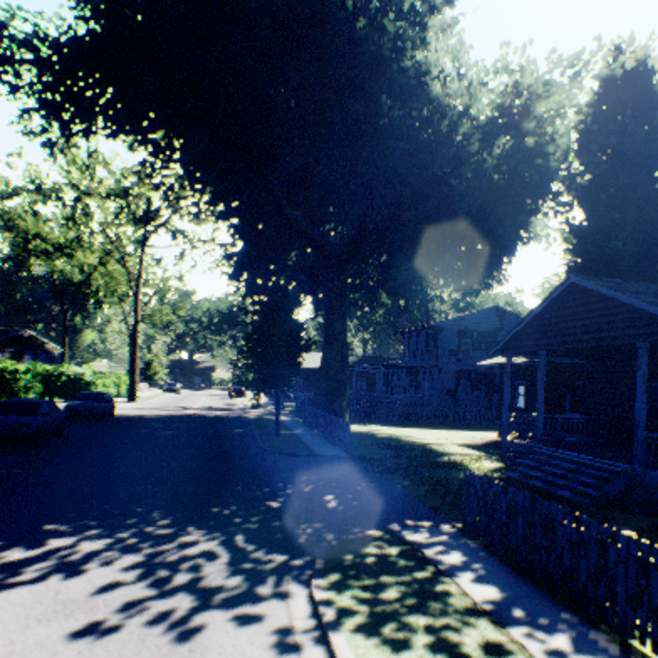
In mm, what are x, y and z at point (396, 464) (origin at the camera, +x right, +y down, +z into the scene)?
(2579, 5007, 19305)

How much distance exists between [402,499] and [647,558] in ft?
27.0

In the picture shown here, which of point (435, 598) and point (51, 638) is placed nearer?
point (51, 638)

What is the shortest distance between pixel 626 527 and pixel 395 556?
20.3ft

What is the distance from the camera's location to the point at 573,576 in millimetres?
7016

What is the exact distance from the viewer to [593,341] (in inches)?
612

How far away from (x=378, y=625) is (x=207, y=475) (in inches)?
425

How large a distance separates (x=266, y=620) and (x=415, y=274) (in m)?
27.5

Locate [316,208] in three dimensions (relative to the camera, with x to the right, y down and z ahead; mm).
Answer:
(-616, -8550, 40055)

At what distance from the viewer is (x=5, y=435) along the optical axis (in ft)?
67.3

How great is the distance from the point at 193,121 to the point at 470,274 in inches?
692

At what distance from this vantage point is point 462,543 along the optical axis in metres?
9.55

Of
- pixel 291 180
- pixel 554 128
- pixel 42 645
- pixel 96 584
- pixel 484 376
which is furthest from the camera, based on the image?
pixel 484 376

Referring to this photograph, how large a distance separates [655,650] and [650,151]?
2524 cm

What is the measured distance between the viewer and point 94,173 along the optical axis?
44.2 meters

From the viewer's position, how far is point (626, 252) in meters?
24.6

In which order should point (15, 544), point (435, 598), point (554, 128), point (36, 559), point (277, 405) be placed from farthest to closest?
point (277, 405), point (554, 128), point (15, 544), point (36, 559), point (435, 598)

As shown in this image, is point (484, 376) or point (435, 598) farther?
point (484, 376)

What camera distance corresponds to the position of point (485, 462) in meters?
20.8

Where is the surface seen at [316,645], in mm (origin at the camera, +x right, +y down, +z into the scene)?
(-122, 3628, 5978)

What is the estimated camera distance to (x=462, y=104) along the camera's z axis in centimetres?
2747

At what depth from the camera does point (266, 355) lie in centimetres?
2560

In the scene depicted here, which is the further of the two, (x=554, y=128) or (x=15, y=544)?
(x=554, y=128)
